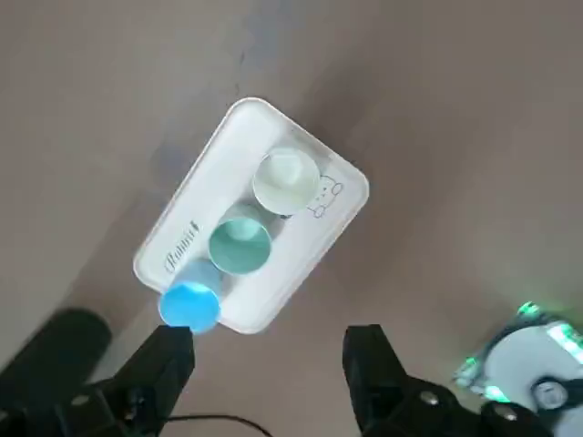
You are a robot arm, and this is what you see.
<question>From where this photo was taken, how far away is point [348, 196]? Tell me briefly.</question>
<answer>Its depth is about 496 millimeters.</answer>
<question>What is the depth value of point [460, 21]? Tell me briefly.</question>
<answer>About 432 millimeters.</answer>
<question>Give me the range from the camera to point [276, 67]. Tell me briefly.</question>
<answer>431 millimeters.</answer>
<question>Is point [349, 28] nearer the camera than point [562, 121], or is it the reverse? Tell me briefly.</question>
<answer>It's point [349, 28].</answer>
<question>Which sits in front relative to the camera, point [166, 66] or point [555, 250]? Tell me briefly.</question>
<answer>Point [166, 66] sits closer.</answer>
